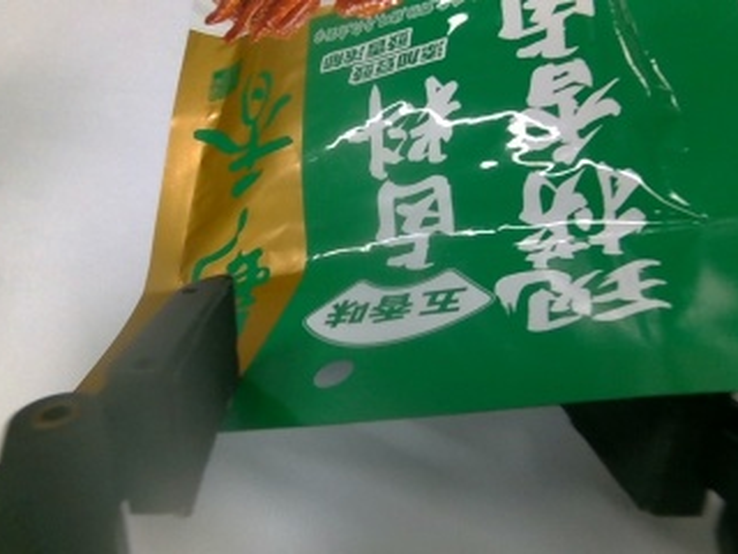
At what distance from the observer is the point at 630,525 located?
99 mm

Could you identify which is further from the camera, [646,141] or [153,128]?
[153,128]

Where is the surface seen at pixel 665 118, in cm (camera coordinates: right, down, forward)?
(6.3, -3.4, 10.8)

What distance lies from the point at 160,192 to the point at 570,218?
13.0cm

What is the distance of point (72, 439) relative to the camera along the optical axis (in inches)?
2.27

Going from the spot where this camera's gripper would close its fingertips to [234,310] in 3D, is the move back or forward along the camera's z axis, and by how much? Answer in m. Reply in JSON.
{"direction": "back", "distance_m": 0.019}

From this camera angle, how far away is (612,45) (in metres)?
0.12

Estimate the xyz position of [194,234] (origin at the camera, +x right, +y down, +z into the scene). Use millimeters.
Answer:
(-53, -13, 151)

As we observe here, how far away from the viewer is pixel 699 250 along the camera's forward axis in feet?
0.26

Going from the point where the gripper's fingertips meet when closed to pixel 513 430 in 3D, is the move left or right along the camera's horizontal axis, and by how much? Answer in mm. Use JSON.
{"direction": "right", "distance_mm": 28}

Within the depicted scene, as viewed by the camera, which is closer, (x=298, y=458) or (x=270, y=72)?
(x=298, y=458)

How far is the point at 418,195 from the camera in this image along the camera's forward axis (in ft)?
0.40

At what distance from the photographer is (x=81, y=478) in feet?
0.17

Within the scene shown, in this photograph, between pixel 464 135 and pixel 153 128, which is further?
pixel 153 128

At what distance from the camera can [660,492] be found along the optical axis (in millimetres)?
73

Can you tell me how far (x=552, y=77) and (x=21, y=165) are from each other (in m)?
0.22

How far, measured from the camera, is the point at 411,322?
9.2 cm

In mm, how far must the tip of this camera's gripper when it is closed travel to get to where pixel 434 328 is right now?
24

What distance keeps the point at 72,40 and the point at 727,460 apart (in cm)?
28.6

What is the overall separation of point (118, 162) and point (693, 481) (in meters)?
0.20

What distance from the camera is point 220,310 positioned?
0.286ft

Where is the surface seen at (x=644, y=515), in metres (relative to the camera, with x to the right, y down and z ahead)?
(0.052, 0.045, 0.096)

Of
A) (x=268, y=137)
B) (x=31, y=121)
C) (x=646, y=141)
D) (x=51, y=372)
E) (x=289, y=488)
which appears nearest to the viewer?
(x=646, y=141)

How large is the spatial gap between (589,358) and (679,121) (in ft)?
0.21

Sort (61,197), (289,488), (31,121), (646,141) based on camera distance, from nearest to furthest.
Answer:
(646,141), (289,488), (61,197), (31,121)

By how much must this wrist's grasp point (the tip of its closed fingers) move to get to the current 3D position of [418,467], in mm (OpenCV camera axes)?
(8, 38, 5)
